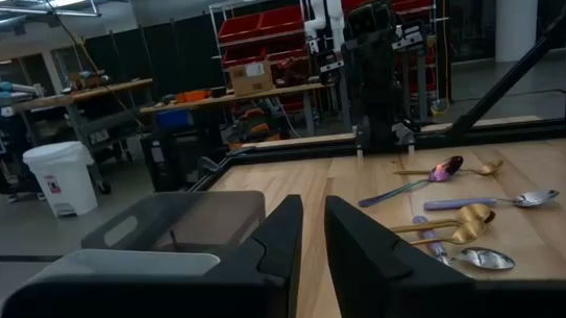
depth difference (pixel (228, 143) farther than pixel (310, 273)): 2.76 m
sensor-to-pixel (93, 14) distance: 4.77 m
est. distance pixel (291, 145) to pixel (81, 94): 3.36 m
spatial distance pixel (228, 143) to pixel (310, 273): 2.83 m
